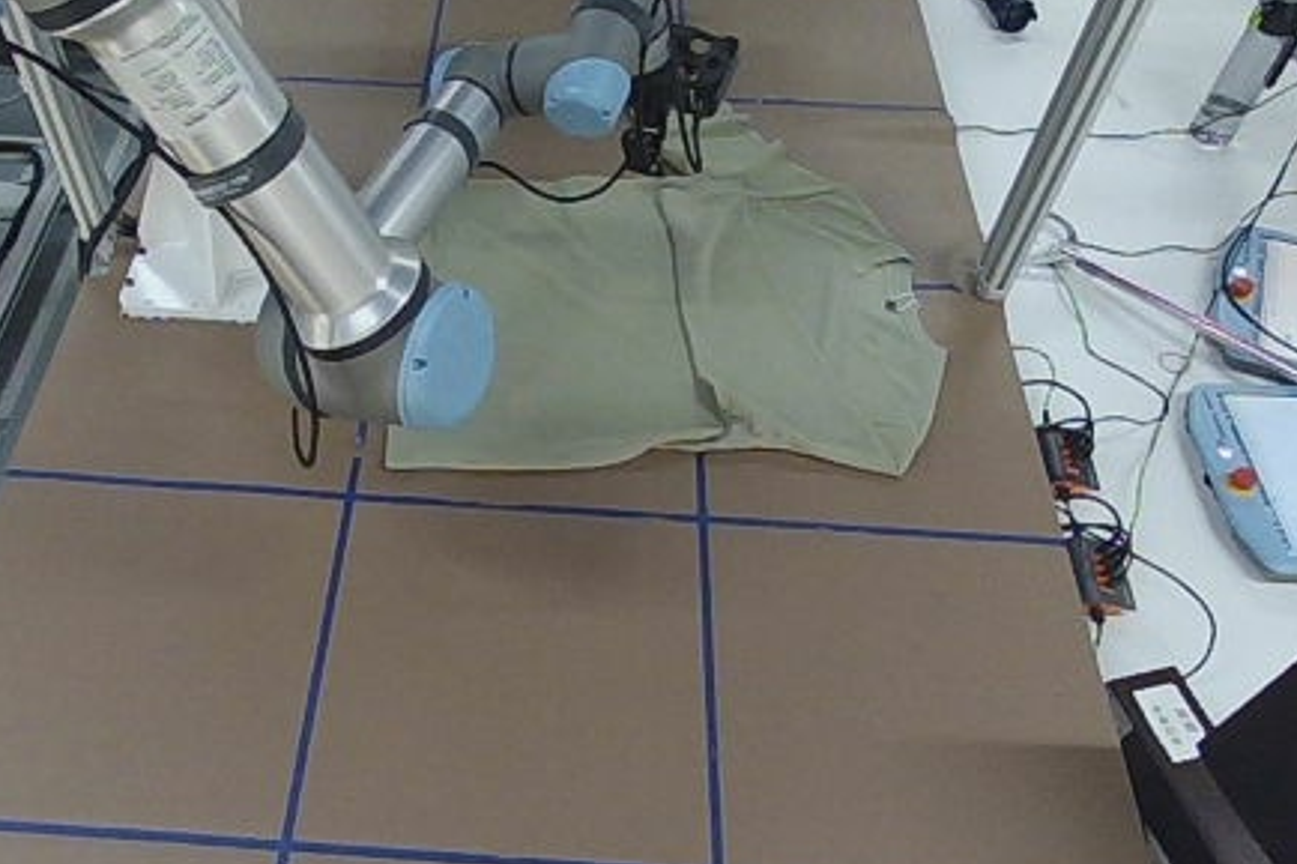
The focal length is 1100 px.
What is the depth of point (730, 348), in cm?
138.5
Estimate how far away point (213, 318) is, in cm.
140.2
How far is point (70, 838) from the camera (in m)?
1.02
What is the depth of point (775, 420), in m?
1.30
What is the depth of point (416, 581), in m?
1.19
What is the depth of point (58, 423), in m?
1.31
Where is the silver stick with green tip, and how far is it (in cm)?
(1277, 354), 147.7 cm
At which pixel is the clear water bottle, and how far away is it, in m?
(1247, 73), 1.833 m
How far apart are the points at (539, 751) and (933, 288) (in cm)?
84.8
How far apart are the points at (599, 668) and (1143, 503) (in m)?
0.76
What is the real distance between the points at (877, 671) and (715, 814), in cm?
23.9
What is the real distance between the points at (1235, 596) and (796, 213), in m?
0.73
